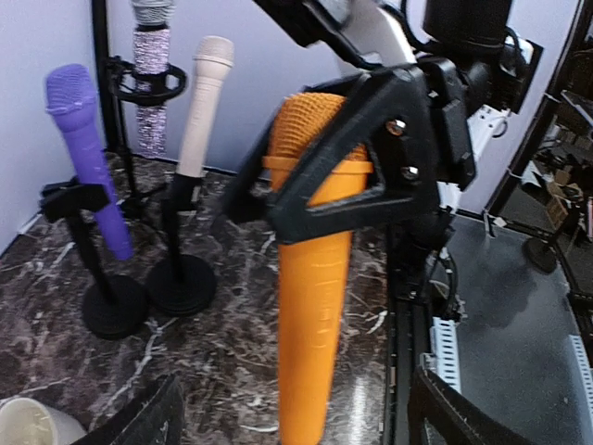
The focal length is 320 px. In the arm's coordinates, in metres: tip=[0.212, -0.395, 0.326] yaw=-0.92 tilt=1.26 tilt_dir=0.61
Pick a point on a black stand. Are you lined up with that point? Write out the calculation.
Black stand: at (116, 303)
Spot straight below the gripper: below the image
Gap right in the image ≈ -0.226 m
Gap up in the image ≈ 0.196 m
Image right, in the arm's axes = (cos(yaw), sin(yaw)) = (cos(-0.92), sin(-0.92)) = (0.606, -0.796)
Image up, in the arm's axes = (-sin(yaw), cos(yaw)) = (0.796, 0.606)
Move = gap right * image right + gap up * image up = -0.226 * (0.606, -0.796) + 0.196 * (0.796, 0.606) = (0.019, 0.299) m
New position = tip + move = (0.212, -0.395) + (0.019, 0.299) = (0.231, -0.096) m
Length of the move = sqrt(0.019^2 + 0.299^2) = 0.300 m
Lined up (within 0.02 m)? 0.300 >= 0.02, so no
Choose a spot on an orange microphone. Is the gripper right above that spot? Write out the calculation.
Orange microphone: at (313, 264)
Spot straight below the gripper: below the image
Gap right in the image ≈ 0.008 m
Gap up in the image ≈ 0.060 m
Image right, in the arm's axes = (cos(yaw), sin(yaw)) = (cos(-0.92), sin(-0.92)) = (0.606, -0.796)
Image up, in the arm's axes = (-sin(yaw), cos(yaw)) = (0.796, 0.606)
Move = gap right * image right + gap up * image up = 0.008 * (0.606, -0.796) + 0.060 * (0.796, 0.606) = (0.053, 0.030) m
New position = tip + move = (0.212, -0.395) + (0.053, 0.030) = (0.265, -0.365) m
Length of the move = sqrt(0.053^2 + 0.030^2) = 0.061 m
Lined up (within 0.02 m)? 0.061 >= 0.02, so no
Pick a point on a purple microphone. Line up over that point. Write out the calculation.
Purple microphone: at (70, 92)
Spot straight below the gripper: below the image
Gap right in the image ≈ -0.186 m
Gap up in the image ≈ 0.191 m
Image right, in the arm's axes = (cos(yaw), sin(yaw)) = (cos(-0.92), sin(-0.92)) = (0.606, -0.796)
Image up, in the arm's axes = (-sin(yaw), cos(yaw)) = (0.796, 0.606)
Move = gap right * image right + gap up * image up = -0.186 * (0.606, -0.796) + 0.191 * (0.796, 0.606) = (0.039, 0.264) m
New position = tip + move = (0.212, -0.395) + (0.039, 0.264) = (0.251, -0.131) m
Length of the move = sqrt(0.039^2 + 0.264^2) = 0.267 m
Lined up before moving (within 0.02 m)? 0.267 >= 0.02, so no
